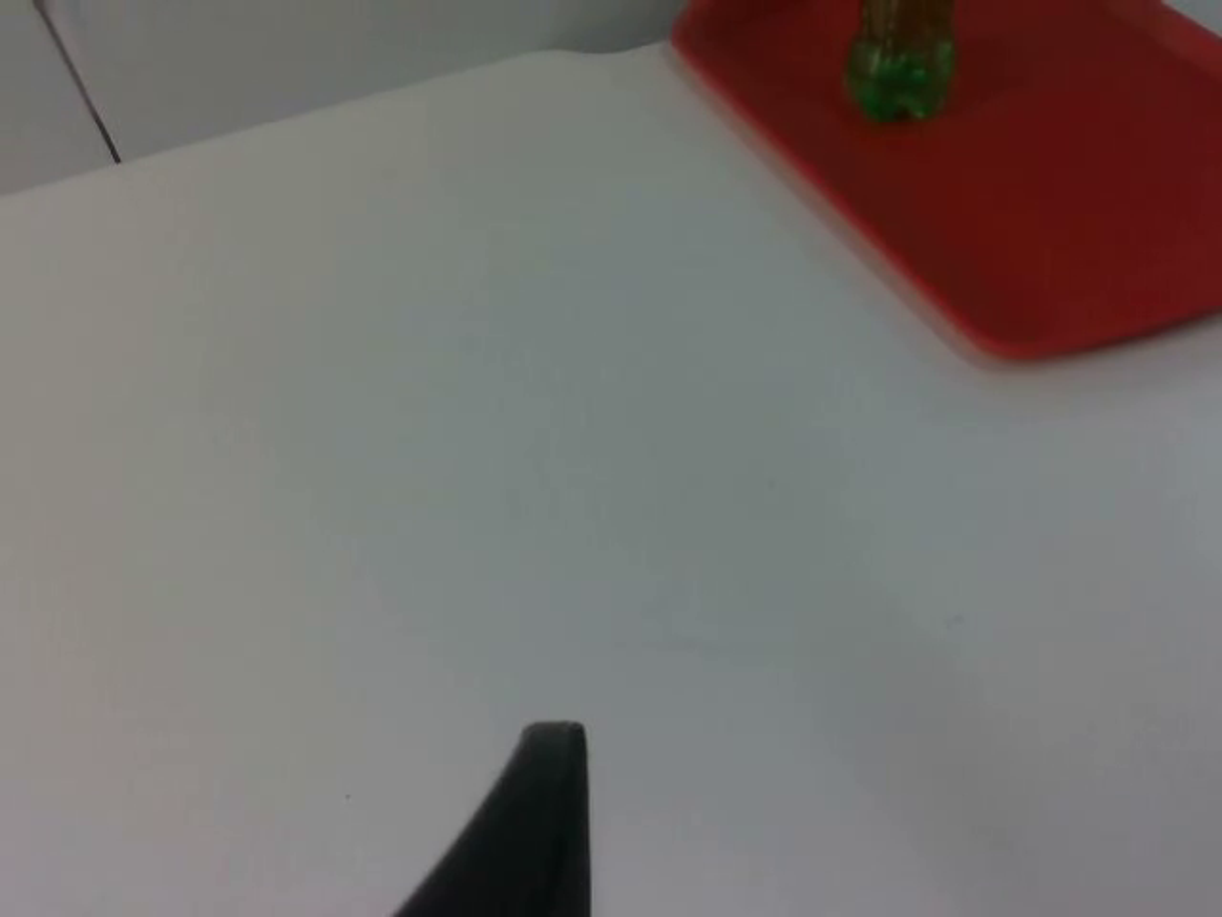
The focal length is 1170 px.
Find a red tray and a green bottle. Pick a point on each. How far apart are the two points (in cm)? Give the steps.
Red tray: at (1051, 209), depth ≈ 59.5 cm
Green bottle: at (902, 58), depth ≈ 62.9 cm
Difference across the image ≈ 11.1 cm
Depth difference = 62.9 − 59.5 = 3.4 cm
Straight-line distance = √(difference across the image² + depth difference²) = √(11.1² + 3.4²) = 11.6 cm
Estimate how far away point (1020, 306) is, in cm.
55.3
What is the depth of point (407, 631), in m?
0.469
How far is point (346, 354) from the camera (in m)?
0.579
